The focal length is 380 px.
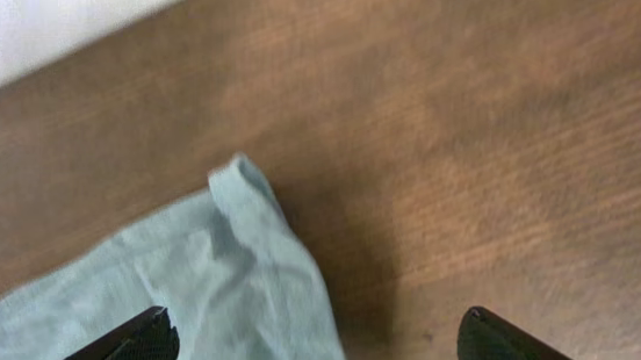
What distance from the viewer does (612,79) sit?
0.412ft

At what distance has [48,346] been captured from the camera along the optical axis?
0.15 meters

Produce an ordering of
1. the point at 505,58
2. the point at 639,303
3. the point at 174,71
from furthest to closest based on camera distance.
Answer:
the point at 174,71, the point at 505,58, the point at 639,303

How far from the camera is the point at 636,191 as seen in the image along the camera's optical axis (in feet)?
0.39

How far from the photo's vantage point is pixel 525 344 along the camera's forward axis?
0.07 m

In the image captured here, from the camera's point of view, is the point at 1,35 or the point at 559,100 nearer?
the point at 559,100

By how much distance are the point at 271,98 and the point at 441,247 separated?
86 mm

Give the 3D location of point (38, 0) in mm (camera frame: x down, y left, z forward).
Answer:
(-78, 122, 162)

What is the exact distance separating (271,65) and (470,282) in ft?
0.36

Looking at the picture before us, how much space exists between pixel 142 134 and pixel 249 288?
0.268 ft

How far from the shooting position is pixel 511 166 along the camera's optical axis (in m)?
0.13

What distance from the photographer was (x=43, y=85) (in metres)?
0.18

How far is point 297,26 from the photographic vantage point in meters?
0.15

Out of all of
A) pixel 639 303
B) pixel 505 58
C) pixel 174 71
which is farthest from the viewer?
pixel 174 71

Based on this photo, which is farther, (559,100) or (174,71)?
(174,71)

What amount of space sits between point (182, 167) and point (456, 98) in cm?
10.9

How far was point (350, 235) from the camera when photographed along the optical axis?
13.5cm

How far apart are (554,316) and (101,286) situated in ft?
0.55

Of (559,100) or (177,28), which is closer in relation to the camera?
(559,100)

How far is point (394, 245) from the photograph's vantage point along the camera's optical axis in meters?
0.13

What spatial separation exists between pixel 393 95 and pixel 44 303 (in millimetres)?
168

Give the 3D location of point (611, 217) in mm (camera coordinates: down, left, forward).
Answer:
(12, -92, 119)

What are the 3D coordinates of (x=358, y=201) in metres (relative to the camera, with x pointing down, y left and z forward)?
(0.008, -0.014, 0.136)
